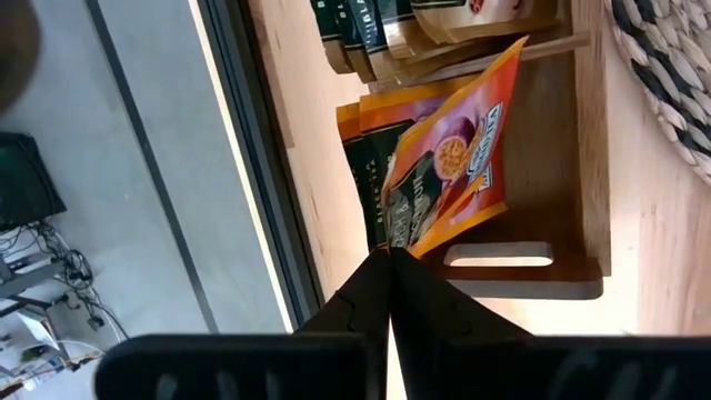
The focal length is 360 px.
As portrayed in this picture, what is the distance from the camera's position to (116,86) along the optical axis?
1.507 m

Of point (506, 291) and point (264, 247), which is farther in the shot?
point (264, 247)

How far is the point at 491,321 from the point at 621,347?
3.0 cm

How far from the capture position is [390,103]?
0.396ft

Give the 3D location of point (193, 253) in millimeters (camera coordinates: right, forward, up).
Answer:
(-772, 1686, -236)

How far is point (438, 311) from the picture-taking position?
67 millimetres

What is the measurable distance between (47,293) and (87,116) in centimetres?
148.6

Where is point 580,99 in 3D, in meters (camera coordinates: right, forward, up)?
(0.075, 0.120, 0.035)

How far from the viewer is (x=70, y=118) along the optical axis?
172.6 cm

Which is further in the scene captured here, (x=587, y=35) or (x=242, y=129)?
(x=242, y=129)

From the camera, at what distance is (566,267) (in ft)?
0.430

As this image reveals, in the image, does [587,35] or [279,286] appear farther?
[279,286]

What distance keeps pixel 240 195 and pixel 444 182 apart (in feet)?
4.557

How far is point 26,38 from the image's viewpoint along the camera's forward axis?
1.653m

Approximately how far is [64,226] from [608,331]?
2681 mm

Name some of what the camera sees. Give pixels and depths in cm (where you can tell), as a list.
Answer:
- smooth brown wooden tray (578, 167)
- glossy orange foil tea sachet (450, 167): 12.4 cm

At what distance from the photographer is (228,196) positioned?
57.21 inches

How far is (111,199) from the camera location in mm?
1815
